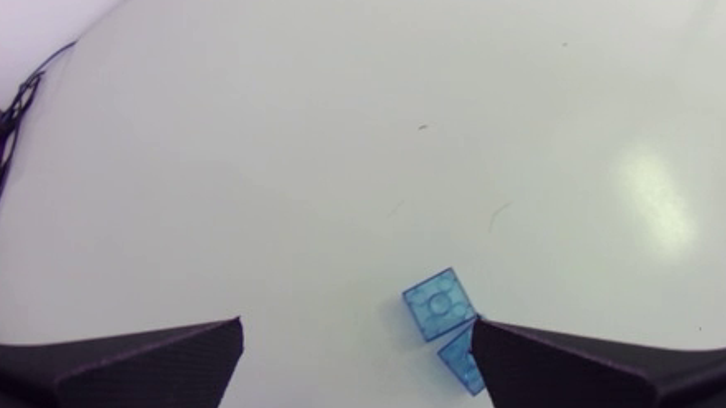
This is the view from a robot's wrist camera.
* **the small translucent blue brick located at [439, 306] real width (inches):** 1.2
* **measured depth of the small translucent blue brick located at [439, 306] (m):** 0.193
